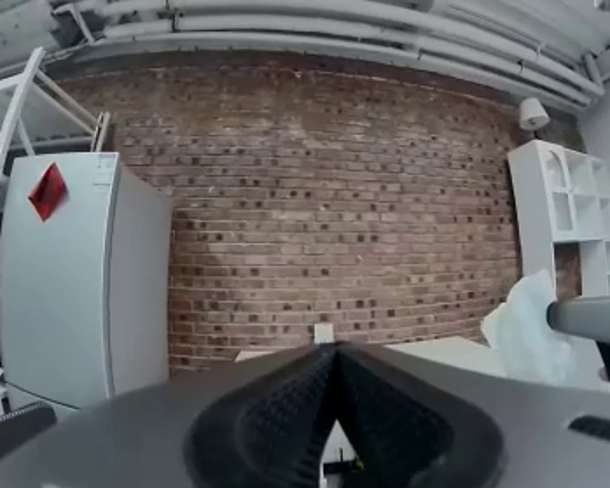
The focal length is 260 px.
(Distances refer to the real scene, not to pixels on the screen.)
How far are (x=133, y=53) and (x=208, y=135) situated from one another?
89.0cm

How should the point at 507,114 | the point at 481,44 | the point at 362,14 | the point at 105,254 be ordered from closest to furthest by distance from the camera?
1. the point at 105,254
2. the point at 362,14
3. the point at 481,44
4. the point at 507,114

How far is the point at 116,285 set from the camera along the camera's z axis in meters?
0.78

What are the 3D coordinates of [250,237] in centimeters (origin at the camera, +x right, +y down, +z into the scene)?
(-27.5, -3.4, 132.9)

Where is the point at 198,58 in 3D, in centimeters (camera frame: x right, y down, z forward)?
(-69.4, -113.7, 137.3)

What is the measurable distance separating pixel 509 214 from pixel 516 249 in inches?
9.71

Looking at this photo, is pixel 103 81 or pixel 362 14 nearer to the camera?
pixel 362 14

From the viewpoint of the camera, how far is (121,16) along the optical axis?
1057 millimetres

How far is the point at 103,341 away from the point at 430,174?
1726 mm

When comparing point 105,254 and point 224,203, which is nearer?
point 105,254

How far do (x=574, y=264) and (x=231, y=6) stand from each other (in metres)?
2.96

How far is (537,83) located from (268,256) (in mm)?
2386

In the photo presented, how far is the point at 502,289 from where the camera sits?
1.43 m

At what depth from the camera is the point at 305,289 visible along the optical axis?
1.33 metres

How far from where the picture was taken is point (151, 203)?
1007 millimetres

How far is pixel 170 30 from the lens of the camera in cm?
113.3

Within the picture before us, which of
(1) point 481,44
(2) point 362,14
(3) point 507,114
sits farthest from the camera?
(3) point 507,114

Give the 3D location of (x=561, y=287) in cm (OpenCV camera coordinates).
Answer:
(187.8, 37.3, 143.1)

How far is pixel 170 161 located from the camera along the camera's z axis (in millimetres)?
1317

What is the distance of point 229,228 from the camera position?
1324 mm

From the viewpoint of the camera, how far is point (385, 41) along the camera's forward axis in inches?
51.80

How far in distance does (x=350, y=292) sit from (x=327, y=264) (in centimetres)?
18.9
